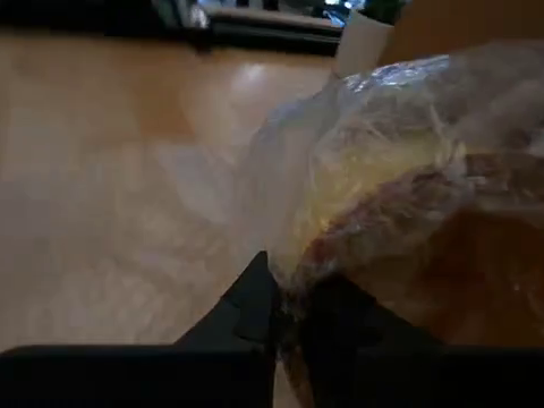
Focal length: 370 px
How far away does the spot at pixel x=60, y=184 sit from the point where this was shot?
It's 9.1 in away.

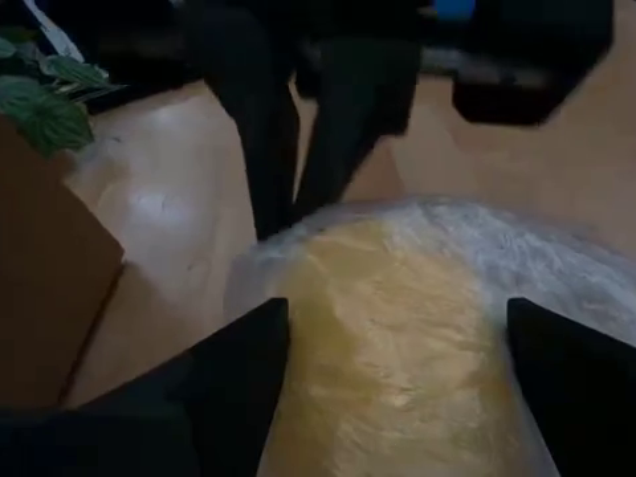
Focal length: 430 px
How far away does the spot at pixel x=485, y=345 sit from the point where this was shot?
It's 3.8 in away.

